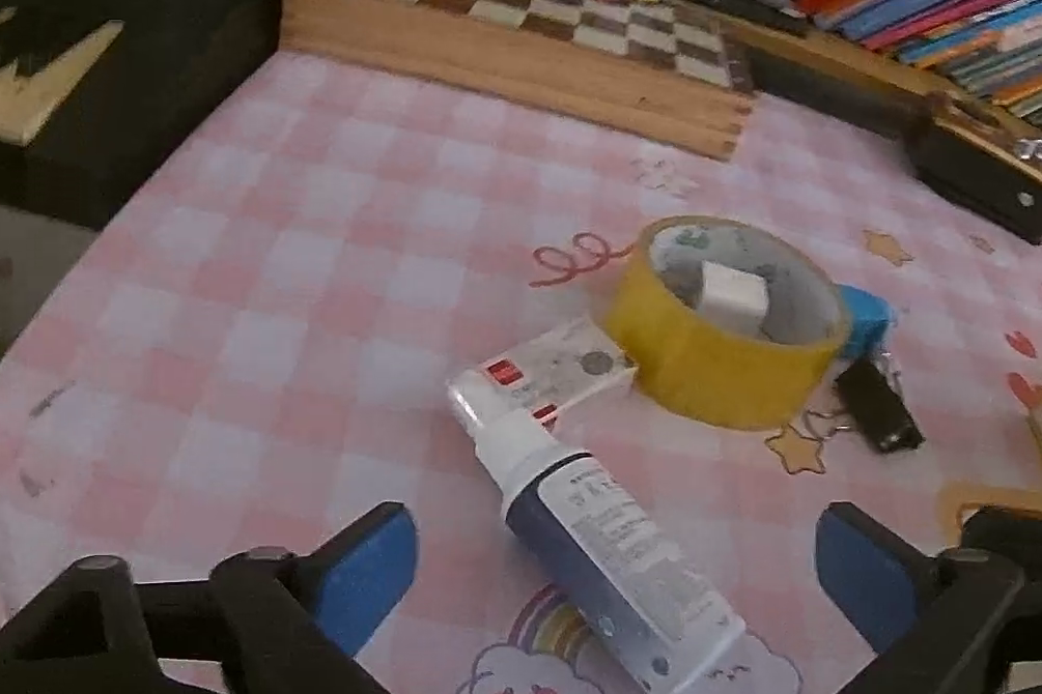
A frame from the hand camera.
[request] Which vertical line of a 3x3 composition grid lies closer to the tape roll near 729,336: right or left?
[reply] Right.
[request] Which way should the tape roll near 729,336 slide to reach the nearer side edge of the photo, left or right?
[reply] Right.
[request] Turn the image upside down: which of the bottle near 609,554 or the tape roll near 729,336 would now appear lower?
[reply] The tape roll.
